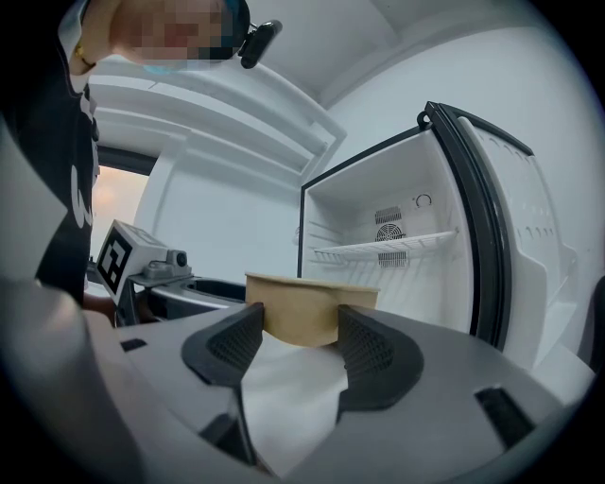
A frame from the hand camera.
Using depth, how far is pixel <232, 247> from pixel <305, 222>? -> I get 55.6 centimeters.
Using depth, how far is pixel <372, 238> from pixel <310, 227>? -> I get 22.4 centimeters.
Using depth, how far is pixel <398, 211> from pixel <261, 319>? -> I get 49.0 centimeters.
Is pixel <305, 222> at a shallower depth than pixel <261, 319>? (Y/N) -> N
